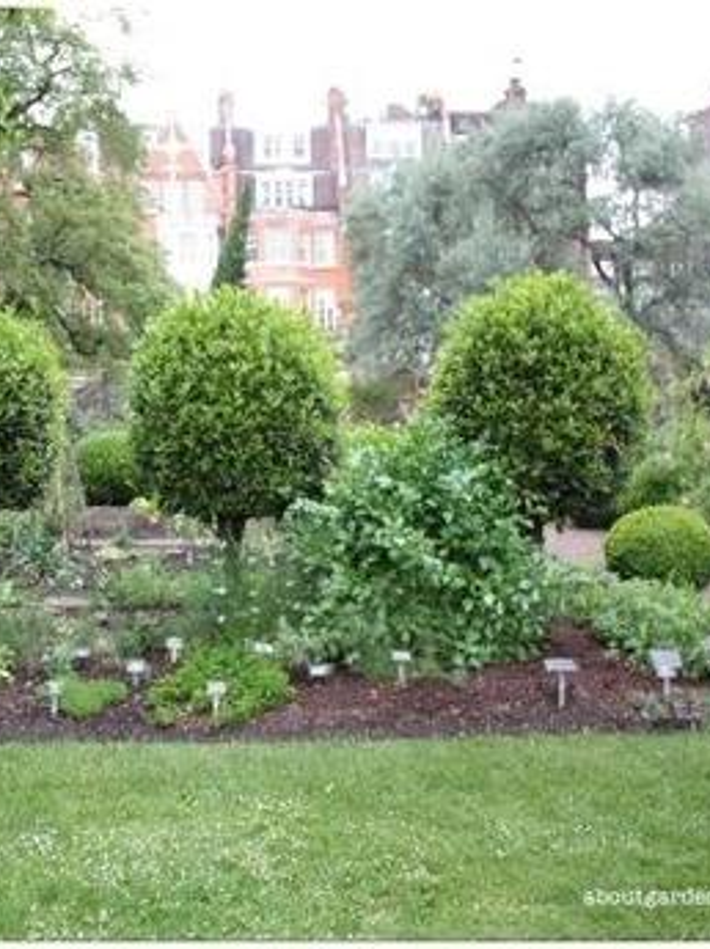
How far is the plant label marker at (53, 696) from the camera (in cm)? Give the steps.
Opposite edges: (53, 679), (56, 717)
True size across the view ≈ 16.5 cm
Size in the image = √((56 − 53)² + (717 − 679)²) = 38 px
Focal length ≈ 1320 px
Distance = focal length × true size / size in the image = 1320 × 16.5 / 38 = 573.2 cm
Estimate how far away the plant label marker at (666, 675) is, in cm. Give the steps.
Opposite edges: (651, 649), (669, 696)
True size across the view ≈ 21.0 cm
Size in the image = √((669 − 651)² + (696 − 649)²) = 50 px
Distance = focal length × true size / size in the image = 1320 × 21.0 / 50 = 554.4 cm
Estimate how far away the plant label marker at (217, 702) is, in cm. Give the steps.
Opposite edges: (216, 680), (216, 720)
True size across the view ≈ 16.8 cm
Size in the image = 720 − 680 = 40 px
Distance = focal length × true size / size in the image = 1320 × 16.8 / 40 = 554.4 cm
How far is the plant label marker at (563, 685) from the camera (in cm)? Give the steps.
Opposite edges: (547, 657), (565, 708)
True size across the view ≈ 22.7 cm
Size in the image = √((565 − 547)² + (708 − 657)²) = 54 px
Distance = focal length × true size / size in the image = 1320 × 22.7 / 54 = 554.9 cm
